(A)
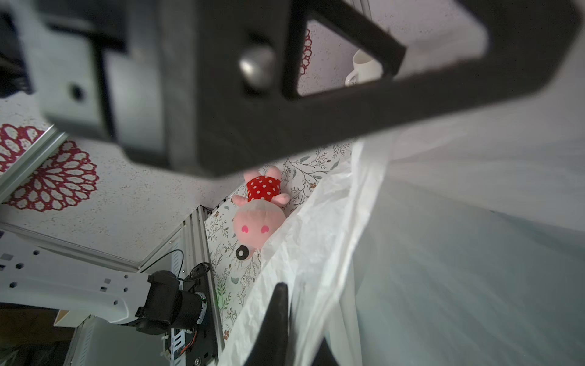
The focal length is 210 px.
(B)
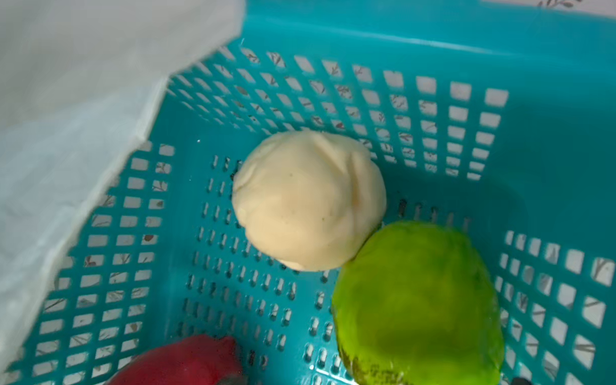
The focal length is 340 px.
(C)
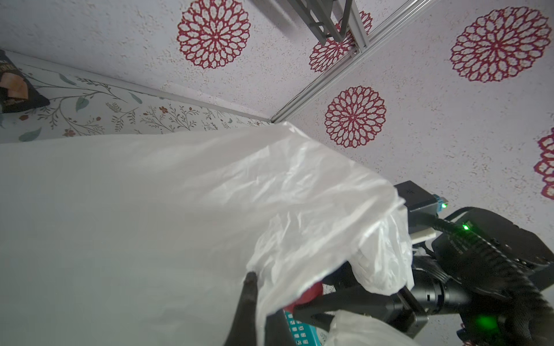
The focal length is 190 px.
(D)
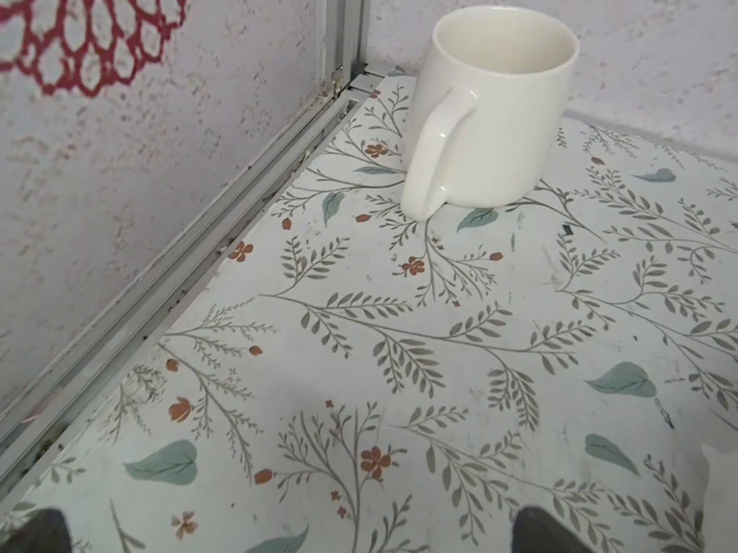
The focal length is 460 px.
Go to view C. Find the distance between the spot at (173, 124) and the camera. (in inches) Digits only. 18.4
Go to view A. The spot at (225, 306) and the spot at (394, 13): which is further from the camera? spot at (394, 13)
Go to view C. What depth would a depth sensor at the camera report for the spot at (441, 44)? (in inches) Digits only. 22.8
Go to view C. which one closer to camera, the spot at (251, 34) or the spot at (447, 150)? spot at (251, 34)
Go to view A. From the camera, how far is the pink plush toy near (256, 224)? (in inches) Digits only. 15.5
